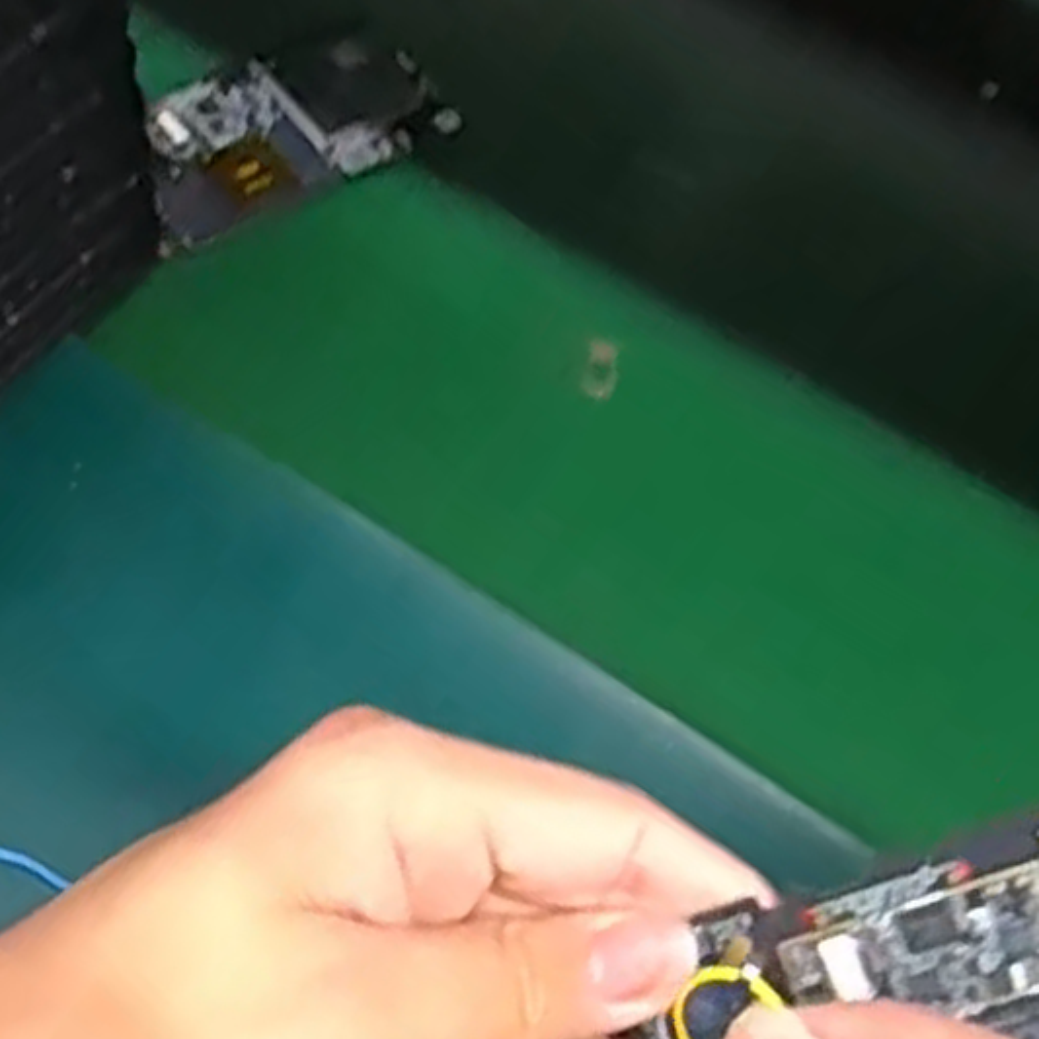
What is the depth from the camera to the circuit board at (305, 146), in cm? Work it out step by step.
Edges: (159, 246), (461, 118)
Real size parallel to the image plane ≈ 11.1 cm
Size in the image = √((461 - 159)² + (246 - 118)²) = 328 px
Focal length ≈ 1400 px
Depth = focal length × real size / size in the image = 1400 × 11.1 / 328 = 47.4 cm
